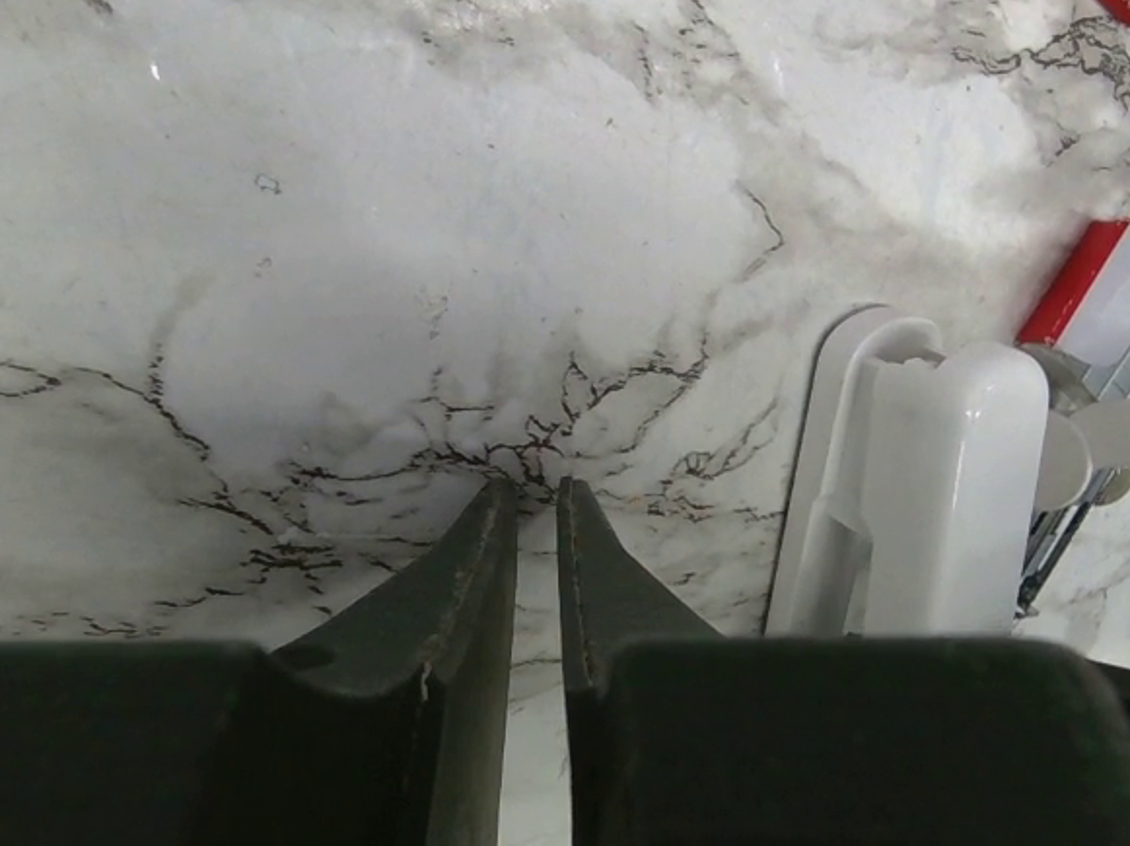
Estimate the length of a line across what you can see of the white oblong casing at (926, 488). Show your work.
Real size ≈ 3.3 cm
Edges: (862, 490), (1035, 487)
Size in the image = √((1035 - 862)² + (490 - 487)²) = 173 px
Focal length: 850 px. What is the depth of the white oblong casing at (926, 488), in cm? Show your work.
Depth = focal length · real size / size in the image = 850 · 3.3 / 173 = 16.2 cm
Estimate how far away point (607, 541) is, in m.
0.110
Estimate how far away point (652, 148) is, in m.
0.139
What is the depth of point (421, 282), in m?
0.129
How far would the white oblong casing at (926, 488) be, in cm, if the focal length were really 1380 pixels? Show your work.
Depth = focal length · real size / size in the image = 1380 · 3.3 / 173 = 26.3 cm
